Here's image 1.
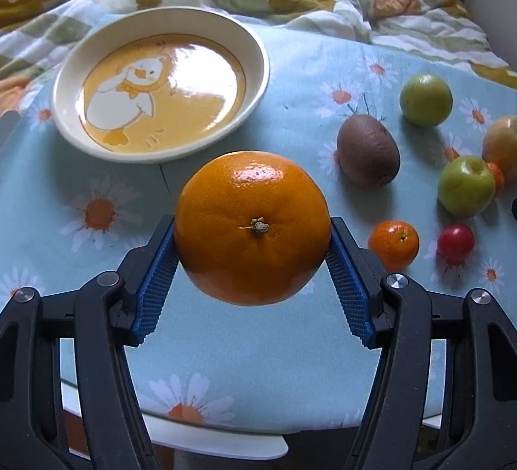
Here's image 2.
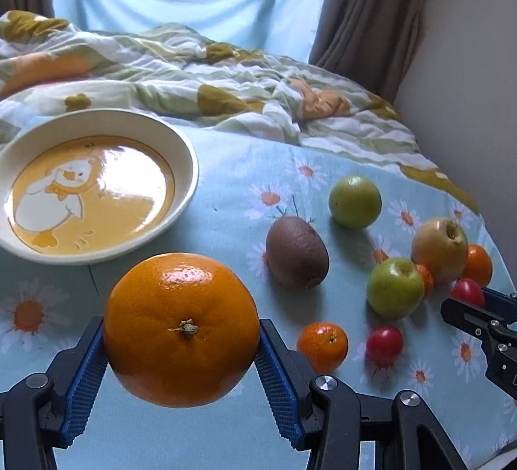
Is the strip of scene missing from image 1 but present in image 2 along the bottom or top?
top
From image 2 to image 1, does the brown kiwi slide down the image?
no
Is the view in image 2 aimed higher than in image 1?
yes
